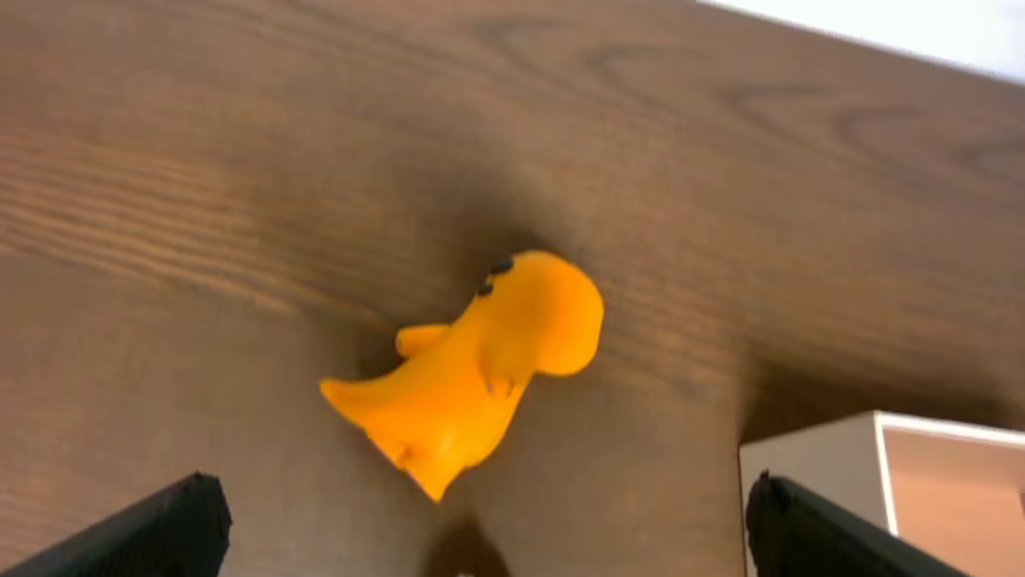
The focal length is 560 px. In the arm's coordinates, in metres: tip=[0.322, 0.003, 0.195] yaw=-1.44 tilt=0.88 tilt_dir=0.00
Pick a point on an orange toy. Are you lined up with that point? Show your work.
Orange toy: pixel (433, 411)
Where the gripper would land, going straight down: (414, 533)
Offset right in the picture ≈ 0.002 m
Offset up in the picture ≈ 0.049 m
Picture right, in the arm's axes = (cos(yaw), sin(yaw)) = (cos(-1.44), sin(-1.44)) = (0.130, -0.991)
Picture up, in the arm's axes = (-sin(yaw), cos(yaw)) = (0.991, 0.130)
Move = offset right × picture right + offset up × picture up = 0.002 × (0.130, -0.991) + 0.049 × (0.991, 0.130) = (0.049, 0.004) m
Target = tip + move = (0.322, 0.003) + (0.049, 0.004) = (0.371, 0.007) m
Distance to move = √(0.049² + 0.004²) = 0.049 m
Lined up (within 0.02 m)? 0.049 ≥ 0.02, so no
